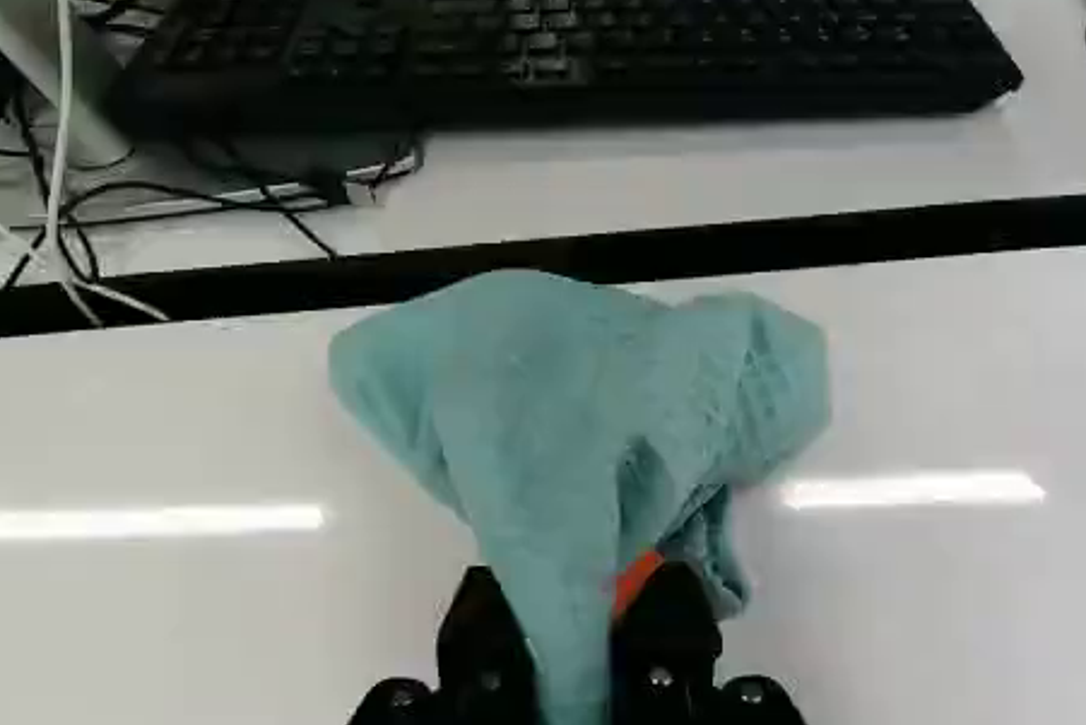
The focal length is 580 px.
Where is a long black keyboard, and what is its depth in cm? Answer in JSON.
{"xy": [718, 39], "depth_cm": 27.8}
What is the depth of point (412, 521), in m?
0.222
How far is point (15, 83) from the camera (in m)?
0.252
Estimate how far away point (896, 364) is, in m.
0.238
